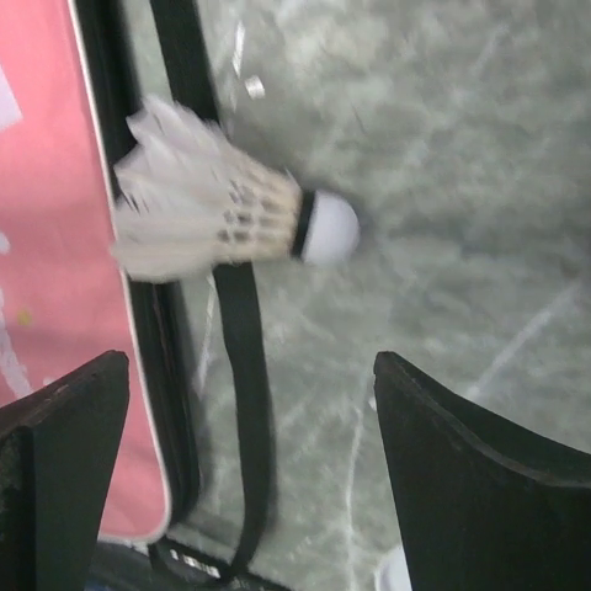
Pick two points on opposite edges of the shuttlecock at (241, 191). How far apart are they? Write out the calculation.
True size ≈ 7.6 cm
Opposite edges: (121, 188), (335, 195)
Size in the image = √((335 − 121)² + (195 − 188)²) = 214 px
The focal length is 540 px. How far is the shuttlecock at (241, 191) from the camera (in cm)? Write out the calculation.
Distance from the camera = focal length × true size / size in the image = 540 × 7.6 / 214 = 19.2 cm
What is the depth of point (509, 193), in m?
0.189
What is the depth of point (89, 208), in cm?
23.4
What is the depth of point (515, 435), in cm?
8.6
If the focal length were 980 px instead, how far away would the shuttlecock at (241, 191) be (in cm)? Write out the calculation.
Distance from the camera = focal length × true size / size in the image = 980 × 7.6 / 214 = 34.8 cm
